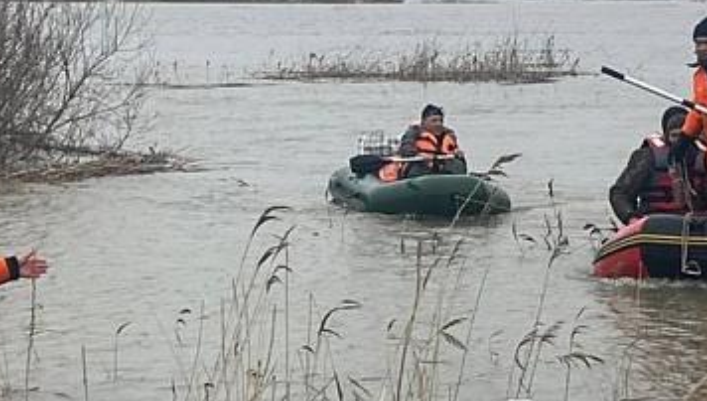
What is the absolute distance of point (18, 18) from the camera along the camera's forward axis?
1978 centimetres

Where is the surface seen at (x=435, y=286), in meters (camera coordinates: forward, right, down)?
(12.76, 0.56, 0.58)

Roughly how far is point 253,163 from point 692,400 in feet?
41.5

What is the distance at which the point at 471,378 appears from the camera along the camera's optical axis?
937cm

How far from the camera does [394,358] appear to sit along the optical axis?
9.82m

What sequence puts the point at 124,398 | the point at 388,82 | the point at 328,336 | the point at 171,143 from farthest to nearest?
the point at 388,82 → the point at 171,143 → the point at 328,336 → the point at 124,398

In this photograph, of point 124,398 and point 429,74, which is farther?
point 429,74

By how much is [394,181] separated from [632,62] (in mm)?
26321

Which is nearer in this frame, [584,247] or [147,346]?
[147,346]

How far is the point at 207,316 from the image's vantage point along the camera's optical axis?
447 inches

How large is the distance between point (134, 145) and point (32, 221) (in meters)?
6.75

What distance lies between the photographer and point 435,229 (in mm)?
15324

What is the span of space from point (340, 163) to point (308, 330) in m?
10.6

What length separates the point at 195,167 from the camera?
2062cm

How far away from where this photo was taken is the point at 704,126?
41.0ft

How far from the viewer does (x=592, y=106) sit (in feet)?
95.3

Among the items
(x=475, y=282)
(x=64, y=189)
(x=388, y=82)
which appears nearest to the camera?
(x=475, y=282)

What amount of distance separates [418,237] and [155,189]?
4.64 m

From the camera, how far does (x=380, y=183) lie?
16.0m

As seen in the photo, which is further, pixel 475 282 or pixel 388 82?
pixel 388 82

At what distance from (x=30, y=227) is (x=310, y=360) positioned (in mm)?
6686

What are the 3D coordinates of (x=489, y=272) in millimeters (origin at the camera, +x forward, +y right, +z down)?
(13177, 951, 506)

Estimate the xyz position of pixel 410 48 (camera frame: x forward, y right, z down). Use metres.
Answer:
(48.46, 1.46, -3.92)
